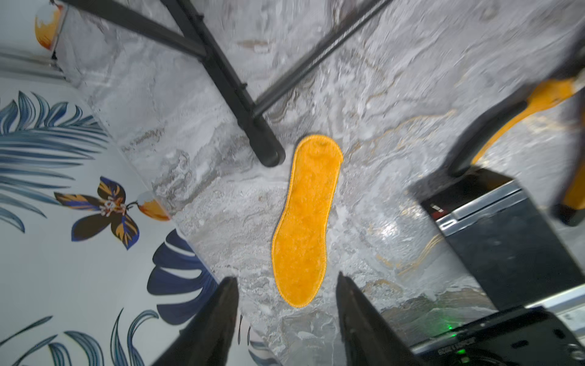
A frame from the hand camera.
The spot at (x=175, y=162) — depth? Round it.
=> 34 cm
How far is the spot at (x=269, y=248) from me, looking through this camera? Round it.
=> 31 cm
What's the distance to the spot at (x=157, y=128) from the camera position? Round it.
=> 33 cm
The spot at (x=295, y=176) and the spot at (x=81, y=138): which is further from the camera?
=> the spot at (x=81, y=138)
